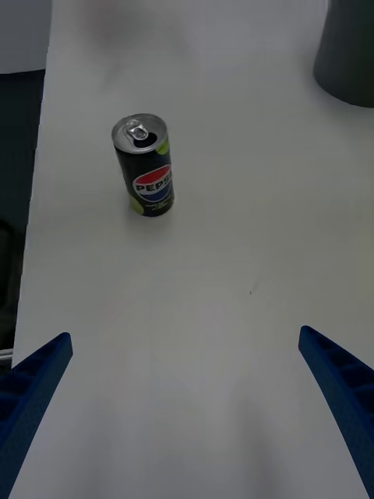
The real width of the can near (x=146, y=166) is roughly 4.7 centimeters.
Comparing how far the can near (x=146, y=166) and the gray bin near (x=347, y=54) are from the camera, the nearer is the can.
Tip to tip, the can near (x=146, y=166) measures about 10.9 centimeters.
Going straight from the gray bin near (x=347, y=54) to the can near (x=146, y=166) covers 33.9 centimeters.
